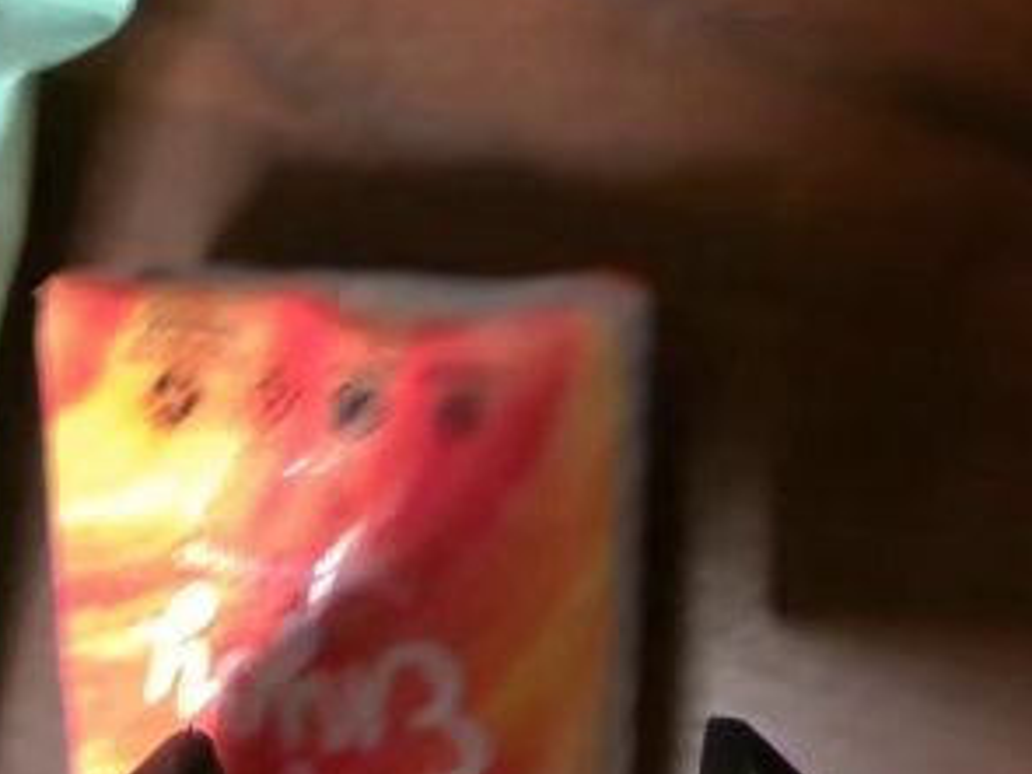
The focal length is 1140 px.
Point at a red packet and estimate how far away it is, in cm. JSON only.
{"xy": [348, 446], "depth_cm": 9.1}
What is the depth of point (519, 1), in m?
0.109
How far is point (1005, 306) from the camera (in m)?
0.100
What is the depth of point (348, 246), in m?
0.119
